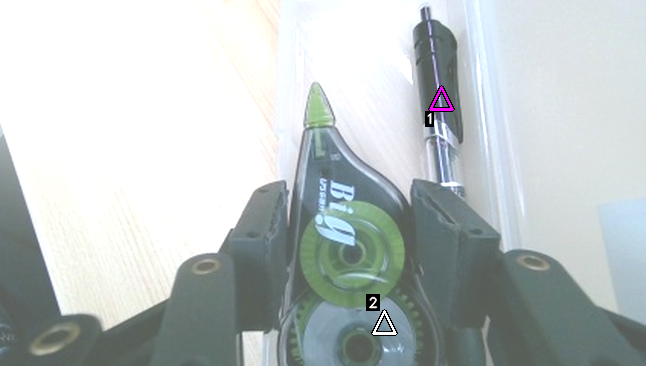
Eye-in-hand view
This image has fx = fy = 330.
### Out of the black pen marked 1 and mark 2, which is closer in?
Mark 2

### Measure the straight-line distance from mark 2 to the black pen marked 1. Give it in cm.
8 centimetres

